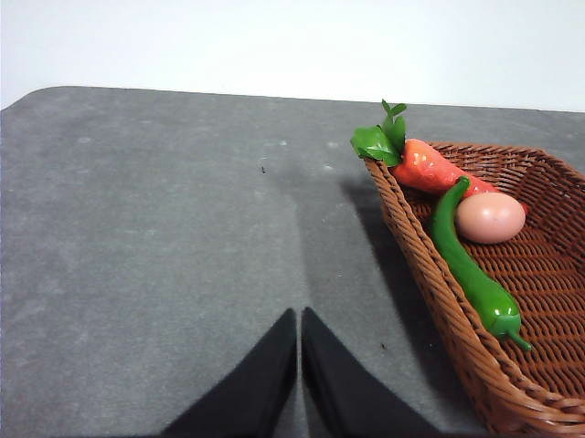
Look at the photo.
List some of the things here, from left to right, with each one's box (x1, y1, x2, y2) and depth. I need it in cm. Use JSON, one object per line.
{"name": "brown wicker basket", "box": [365, 142, 585, 437], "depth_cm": 17.9}
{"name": "red carrot", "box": [390, 139, 498, 197], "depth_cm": 36.8}
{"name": "pink egg", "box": [455, 193, 526, 244], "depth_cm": 34.7}

